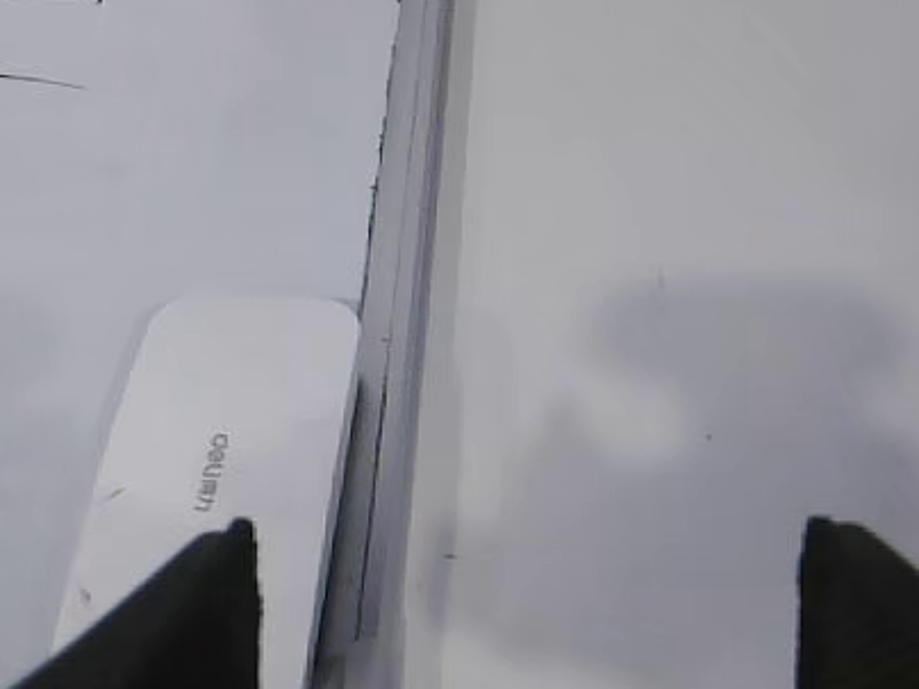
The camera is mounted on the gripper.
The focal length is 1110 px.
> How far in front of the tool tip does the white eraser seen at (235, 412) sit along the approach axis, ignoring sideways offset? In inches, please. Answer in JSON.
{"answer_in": 6.9}
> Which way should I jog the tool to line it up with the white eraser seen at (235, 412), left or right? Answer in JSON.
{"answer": "left"}
